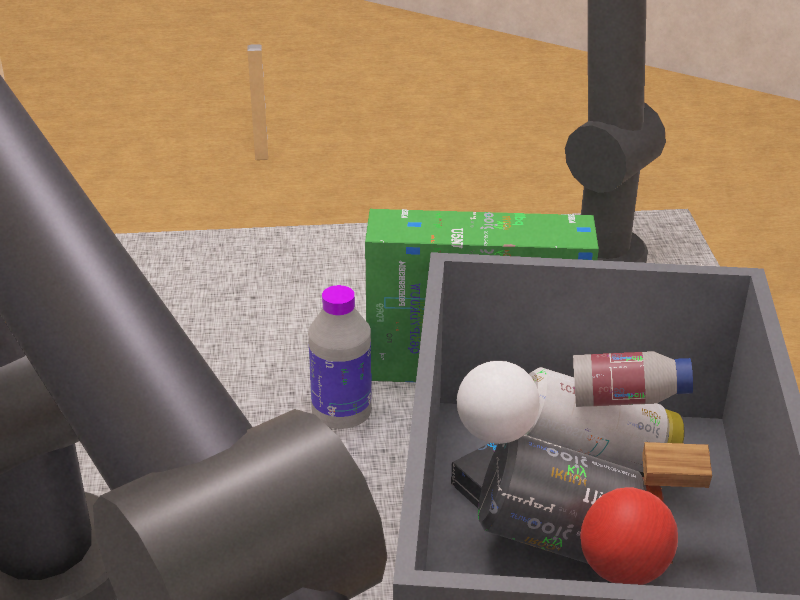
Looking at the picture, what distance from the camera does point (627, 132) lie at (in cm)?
128.0

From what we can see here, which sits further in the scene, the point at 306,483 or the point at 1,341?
the point at 1,341

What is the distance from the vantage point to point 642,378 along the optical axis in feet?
3.377

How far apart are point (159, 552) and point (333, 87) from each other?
124.02 inches

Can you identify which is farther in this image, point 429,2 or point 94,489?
point 429,2

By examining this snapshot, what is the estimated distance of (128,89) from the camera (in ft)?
11.853

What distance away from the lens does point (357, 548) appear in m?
0.616

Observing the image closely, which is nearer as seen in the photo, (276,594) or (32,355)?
(276,594)

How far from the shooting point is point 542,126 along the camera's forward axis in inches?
135.06

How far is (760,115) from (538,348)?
8.384ft

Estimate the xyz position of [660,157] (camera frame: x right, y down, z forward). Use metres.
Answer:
(0.694, -0.380, 3.286)

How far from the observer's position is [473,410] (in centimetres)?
97.1

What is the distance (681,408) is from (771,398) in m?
0.195

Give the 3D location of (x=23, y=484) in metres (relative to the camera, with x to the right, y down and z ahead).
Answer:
(-0.282, 0.138, 0.924)

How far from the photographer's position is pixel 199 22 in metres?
4.028

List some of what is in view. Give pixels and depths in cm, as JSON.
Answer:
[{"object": "block", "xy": [676, 465], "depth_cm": 99.7}]

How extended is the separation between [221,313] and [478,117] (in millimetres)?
2237

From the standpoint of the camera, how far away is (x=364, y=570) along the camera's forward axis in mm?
623
